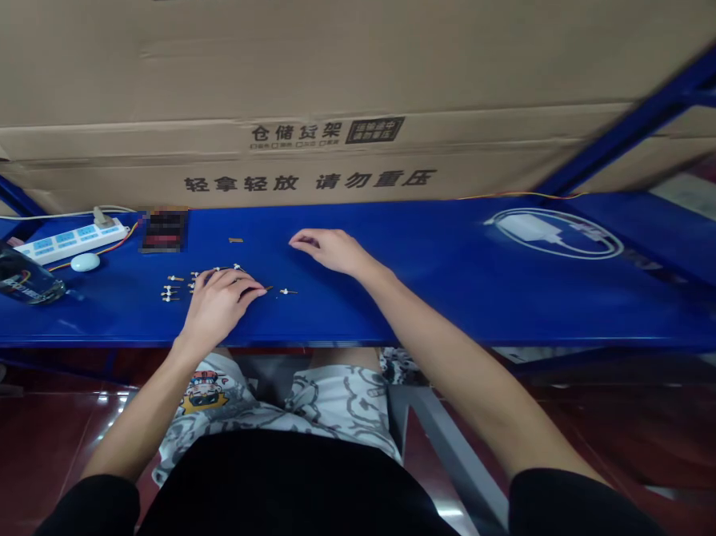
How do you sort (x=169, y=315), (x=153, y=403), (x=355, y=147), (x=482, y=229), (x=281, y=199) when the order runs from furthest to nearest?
(x=482, y=229), (x=281, y=199), (x=355, y=147), (x=169, y=315), (x=153, y=403)

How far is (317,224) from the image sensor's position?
625 mm

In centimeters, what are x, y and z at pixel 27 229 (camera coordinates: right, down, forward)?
(-73.1, -12.0, 33.5)

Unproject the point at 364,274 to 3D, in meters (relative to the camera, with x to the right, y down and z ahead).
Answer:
(0.007, 0.012, 0.390)

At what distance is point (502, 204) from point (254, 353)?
2.393 feet

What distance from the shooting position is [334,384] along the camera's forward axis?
530 millimetres

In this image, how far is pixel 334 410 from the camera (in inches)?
19.67

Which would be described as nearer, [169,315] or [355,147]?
[169,315]

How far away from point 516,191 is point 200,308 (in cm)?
73.5

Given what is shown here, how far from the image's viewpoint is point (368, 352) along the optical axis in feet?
2.151

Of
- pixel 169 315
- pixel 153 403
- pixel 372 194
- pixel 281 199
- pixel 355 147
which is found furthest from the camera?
pixel 372 194

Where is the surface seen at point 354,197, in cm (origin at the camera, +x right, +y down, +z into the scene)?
(-0.7, -20.5, 61.1)

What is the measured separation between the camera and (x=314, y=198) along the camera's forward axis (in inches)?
22.43

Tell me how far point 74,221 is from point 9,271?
0.954 ft

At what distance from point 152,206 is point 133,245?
0.148m

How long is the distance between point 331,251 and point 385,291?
0.330 ft

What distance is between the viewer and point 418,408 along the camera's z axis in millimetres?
517

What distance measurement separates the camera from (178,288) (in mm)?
338

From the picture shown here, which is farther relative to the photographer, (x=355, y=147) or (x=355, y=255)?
(x=355, y=147)

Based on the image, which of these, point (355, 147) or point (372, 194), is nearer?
point (355, 147)

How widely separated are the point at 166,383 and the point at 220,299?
0.486 feet

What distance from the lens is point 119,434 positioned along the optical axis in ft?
0.715

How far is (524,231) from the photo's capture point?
636 mm
